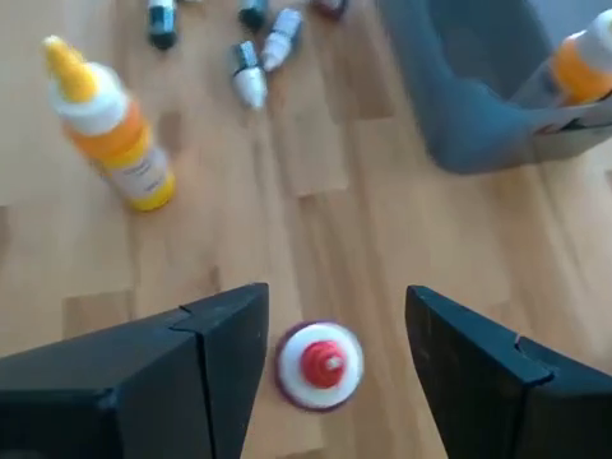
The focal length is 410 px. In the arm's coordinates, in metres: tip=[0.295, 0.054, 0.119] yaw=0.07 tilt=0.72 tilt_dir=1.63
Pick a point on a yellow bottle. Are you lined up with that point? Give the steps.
Yellow bottle: at (107, 129)
Spot straight below the gripper: (321, 344)
Gap right in the image ≈ -0.094 m
Gap up in the image ≈ 0.080 m
Image right, in the arm's axes = (cos(yaw), sin(yaw)) = (cos(0.07), sin(0.07)) = (0.998, 0.070)
Image up, in the arm's axes = (-sin(yaw), cos(yaw)) = (-0.070, 0.998)
Move = gap right * image right + gap up * image up = -0.094 * (0.998, 0.070) + 0.080 * (-0.070, 0.998) = (-0.099, 0.073) m
Goal = tip + move = (0.295, 0.054) + (-0.099, 0.073) = (0.196, 0.127) m
Distance to move = sqrt((-0.099)^2 + 0.073^2) = 0.123 m
Lined up (within 0.02 m)? 0.123 >= 0.02, so no
